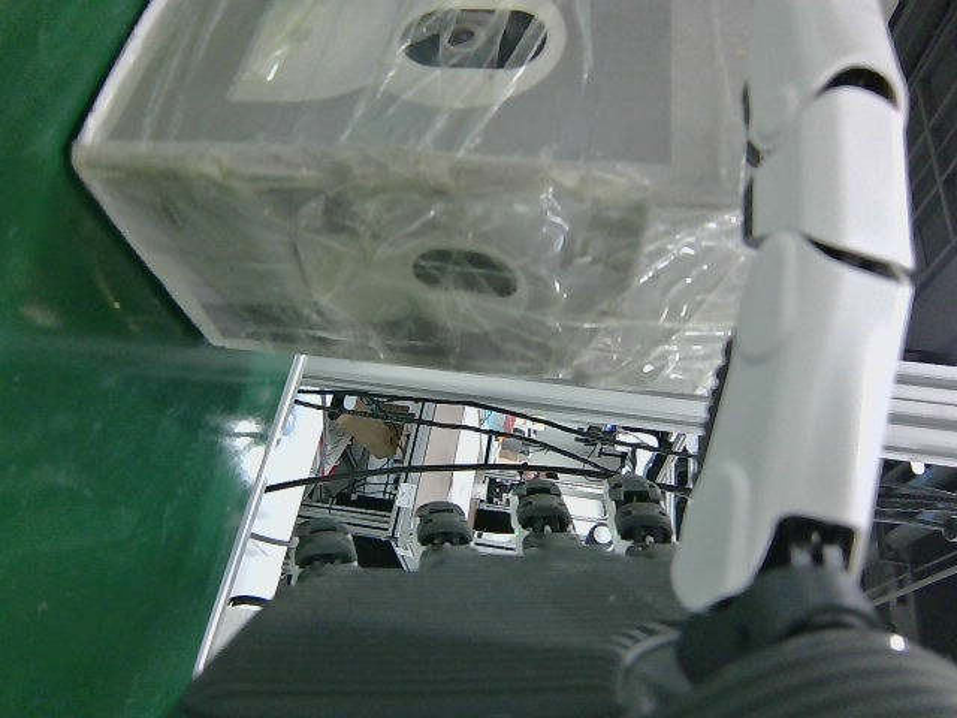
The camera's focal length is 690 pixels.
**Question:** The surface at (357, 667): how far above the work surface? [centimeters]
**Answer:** 9.1

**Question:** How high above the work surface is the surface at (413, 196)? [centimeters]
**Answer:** 8.1

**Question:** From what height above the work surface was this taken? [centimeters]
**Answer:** 10.6

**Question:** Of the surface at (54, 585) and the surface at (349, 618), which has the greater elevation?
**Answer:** surface at (349, 618)

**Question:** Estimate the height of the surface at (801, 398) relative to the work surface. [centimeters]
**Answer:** 13.5

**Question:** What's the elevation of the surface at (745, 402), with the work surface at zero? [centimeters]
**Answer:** 13.0

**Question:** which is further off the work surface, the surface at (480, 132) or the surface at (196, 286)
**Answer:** surface at (480, 132)

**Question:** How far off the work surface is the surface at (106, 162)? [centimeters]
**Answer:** 1.8

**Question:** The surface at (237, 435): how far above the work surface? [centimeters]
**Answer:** 0.0

